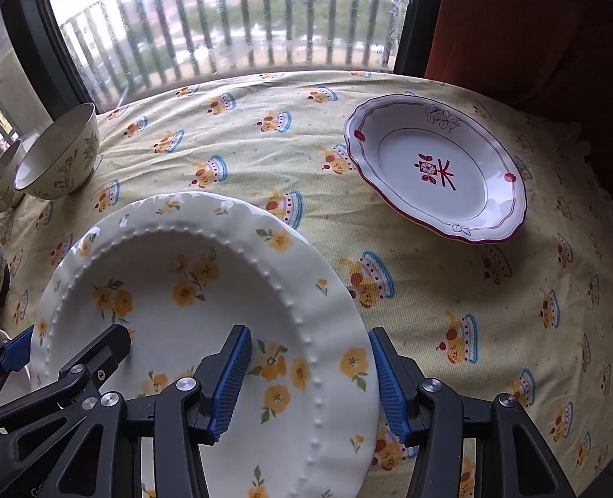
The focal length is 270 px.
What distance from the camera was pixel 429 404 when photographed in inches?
2.61

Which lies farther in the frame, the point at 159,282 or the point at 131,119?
the point at 131,119

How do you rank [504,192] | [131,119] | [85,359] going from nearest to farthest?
[85,359], [504,192], [131,119]

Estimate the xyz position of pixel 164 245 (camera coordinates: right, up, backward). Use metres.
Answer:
(-0.076, 0.003, -0.130)

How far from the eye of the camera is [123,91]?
1550mm

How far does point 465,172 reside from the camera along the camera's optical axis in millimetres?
224

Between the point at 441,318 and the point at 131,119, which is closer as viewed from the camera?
the point at 441,318

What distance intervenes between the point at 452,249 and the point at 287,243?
144 mm

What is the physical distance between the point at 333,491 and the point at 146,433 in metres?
0.070

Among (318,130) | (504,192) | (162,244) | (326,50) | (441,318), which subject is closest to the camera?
(162,244)

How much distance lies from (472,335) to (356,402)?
0.418ft

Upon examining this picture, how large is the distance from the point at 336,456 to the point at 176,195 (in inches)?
5.83

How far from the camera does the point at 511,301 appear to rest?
0.172m

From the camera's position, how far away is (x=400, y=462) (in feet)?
0.409

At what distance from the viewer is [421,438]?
0.193 feet

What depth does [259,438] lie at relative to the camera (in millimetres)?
98

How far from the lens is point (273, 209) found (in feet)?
0.673

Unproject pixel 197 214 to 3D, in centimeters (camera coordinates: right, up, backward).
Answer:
(-5.6, 1.8, -12.9)

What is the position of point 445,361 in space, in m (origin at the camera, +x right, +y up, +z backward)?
(0.096, -0.076, -0.154)

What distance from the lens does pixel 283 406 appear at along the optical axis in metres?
0.101

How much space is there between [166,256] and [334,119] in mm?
218
